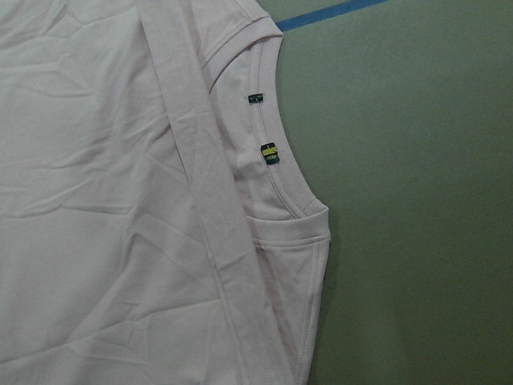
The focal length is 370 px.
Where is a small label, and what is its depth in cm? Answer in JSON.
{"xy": [269, 151], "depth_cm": 30.2}
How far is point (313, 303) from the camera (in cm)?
28.2
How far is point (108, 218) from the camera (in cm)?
32.2
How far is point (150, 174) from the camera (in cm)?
32.0
